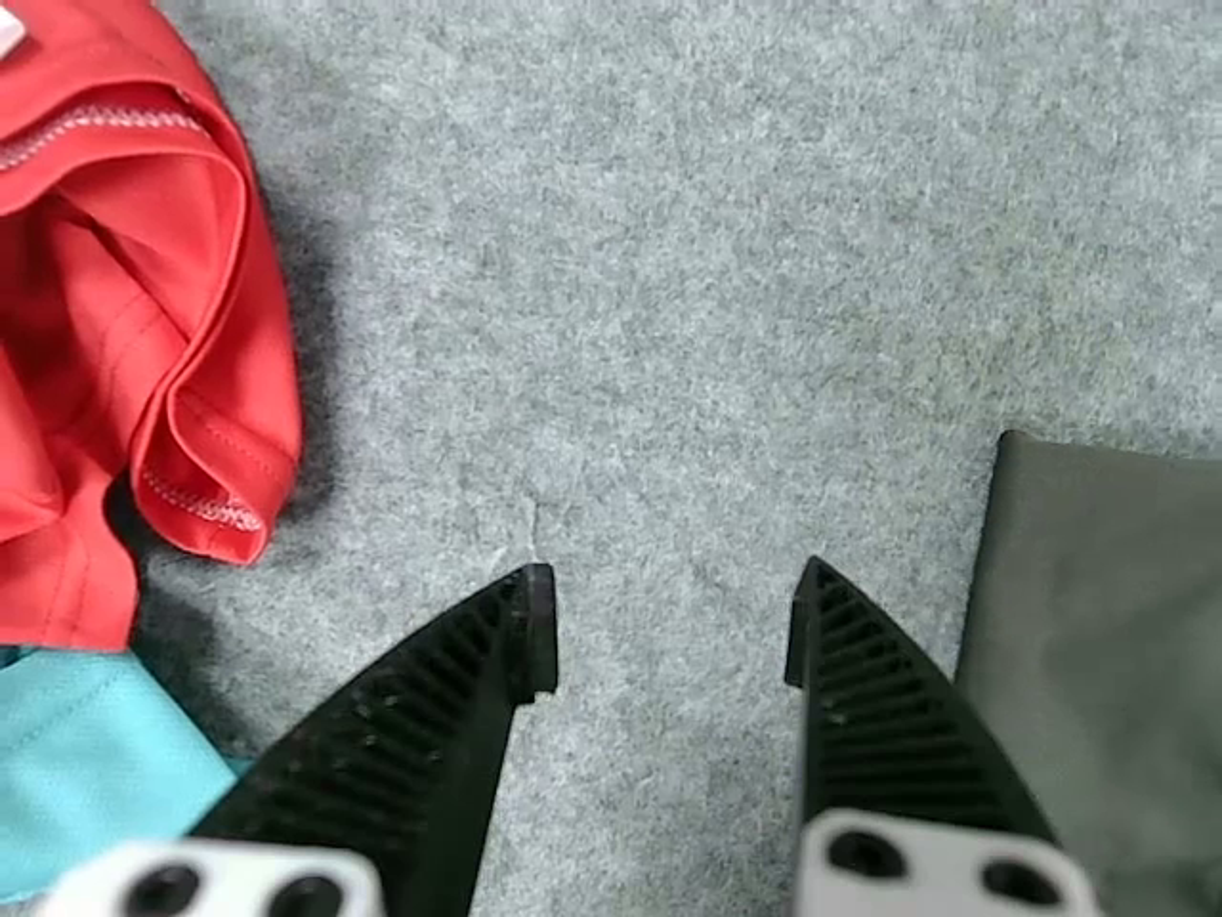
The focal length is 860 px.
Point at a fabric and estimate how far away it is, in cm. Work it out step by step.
Location: (1093, 640)
Edges: (1089, 449), (1089, 868)
Apparent size = 868 - 449 = 419 px
Physical size ~ 13.0 cm
Distance = focal length * physical size / apparent size = 860 * 13.0 / 419 = 26.7 cm
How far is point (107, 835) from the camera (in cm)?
20.4
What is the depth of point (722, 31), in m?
0.234
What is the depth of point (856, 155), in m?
0.241
